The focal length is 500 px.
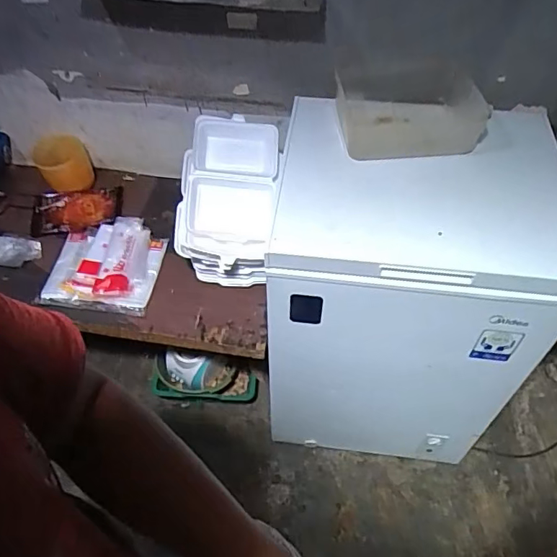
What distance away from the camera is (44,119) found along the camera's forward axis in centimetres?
129.6

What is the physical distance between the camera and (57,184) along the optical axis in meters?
1.300

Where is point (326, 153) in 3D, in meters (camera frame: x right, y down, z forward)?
(0.095, -0.246, 0.983)

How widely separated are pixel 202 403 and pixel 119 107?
2.852ft

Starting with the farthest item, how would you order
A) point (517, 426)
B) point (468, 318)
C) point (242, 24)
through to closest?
1. point (517, 426)
2. point (242, 24)
3. point (468, 318)

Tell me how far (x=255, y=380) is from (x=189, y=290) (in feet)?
1.539

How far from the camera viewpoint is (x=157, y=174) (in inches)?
54.96

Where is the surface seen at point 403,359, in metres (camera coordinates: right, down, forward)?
(0.259, 0.170, 1.036)

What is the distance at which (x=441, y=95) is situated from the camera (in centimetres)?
106.7

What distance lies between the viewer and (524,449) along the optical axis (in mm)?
1469

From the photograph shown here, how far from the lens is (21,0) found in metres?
1.081

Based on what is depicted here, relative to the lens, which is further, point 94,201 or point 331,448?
point 331,448

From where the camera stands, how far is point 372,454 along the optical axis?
57.02 inches

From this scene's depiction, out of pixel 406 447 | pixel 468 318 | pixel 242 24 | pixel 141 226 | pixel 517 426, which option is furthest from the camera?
pixel 517 426

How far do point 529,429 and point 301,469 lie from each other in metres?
0.708

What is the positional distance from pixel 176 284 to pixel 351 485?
0.754m

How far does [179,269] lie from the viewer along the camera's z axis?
1.177 metres

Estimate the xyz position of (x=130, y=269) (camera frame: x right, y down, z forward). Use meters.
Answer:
(-0.342, -0.021, 1.162)

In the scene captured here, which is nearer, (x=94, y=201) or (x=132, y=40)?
(x=132, y=40)

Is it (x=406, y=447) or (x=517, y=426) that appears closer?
(x=406, y=447)

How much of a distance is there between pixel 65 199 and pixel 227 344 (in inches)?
22.96

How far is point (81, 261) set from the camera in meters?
1.177

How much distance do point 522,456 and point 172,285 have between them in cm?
112.9
